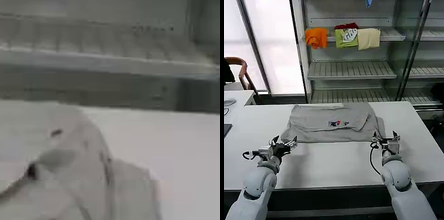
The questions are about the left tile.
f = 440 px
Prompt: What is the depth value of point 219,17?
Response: about 123.4 centimeters

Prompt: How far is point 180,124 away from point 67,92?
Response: about 94.5 centimeters

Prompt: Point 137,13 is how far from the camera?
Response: about 142.6 centimeters

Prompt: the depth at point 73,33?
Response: about 124.7 centimeters

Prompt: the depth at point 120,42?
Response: about 122.8 centimeters

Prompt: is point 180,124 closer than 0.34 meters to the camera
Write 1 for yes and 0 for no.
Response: 0

